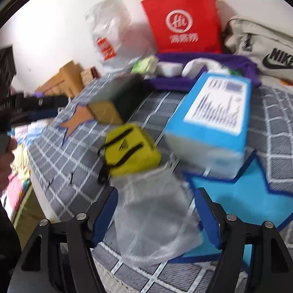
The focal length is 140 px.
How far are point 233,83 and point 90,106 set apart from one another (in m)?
0.26

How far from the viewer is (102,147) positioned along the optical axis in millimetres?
220

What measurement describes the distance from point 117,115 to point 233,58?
1.211 ft

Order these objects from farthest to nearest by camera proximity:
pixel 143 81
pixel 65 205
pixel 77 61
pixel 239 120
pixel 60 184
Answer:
pixel 77 61 → pixel 143 81 → pixel 60 184 → pixel 65 205 → pixel 239 120

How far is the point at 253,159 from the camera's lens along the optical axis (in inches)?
5.69

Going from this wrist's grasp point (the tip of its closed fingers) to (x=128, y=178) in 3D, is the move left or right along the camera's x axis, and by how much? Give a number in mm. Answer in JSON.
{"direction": "left", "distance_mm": 37}

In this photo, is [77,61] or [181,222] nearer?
[181,222]

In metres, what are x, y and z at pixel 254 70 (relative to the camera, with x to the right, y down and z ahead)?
(0.266, -0.198, 0.230)

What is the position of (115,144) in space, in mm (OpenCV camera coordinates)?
(-49, -4, 215)

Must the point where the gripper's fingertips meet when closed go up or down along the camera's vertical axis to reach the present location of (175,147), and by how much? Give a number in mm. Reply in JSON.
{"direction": "up", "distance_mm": 42}

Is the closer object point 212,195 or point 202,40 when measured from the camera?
point 212,195

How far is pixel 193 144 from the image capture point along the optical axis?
5.38 inches

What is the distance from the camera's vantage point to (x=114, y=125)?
283 mm

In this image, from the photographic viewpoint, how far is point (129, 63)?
0.46m

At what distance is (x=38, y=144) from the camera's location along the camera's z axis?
0.38 m

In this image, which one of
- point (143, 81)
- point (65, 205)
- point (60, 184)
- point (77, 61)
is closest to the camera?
point (65, 205)

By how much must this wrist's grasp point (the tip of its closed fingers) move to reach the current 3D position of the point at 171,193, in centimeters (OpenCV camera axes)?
(1.9, 1.4, 3.1)

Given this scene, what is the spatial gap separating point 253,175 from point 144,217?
14.7cm

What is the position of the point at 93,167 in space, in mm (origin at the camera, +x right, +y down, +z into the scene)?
(-92, 35, 228)

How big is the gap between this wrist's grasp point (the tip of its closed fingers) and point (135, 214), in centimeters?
5.6

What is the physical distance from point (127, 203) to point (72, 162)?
0.16 m

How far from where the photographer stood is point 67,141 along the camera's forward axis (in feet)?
1.03

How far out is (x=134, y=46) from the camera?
0.41 meters

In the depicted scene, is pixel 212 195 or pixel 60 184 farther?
pixel 60 184

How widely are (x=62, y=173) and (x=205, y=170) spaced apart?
10.30 inches

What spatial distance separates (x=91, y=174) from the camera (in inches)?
8.63

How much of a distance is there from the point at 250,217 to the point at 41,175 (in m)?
0.40
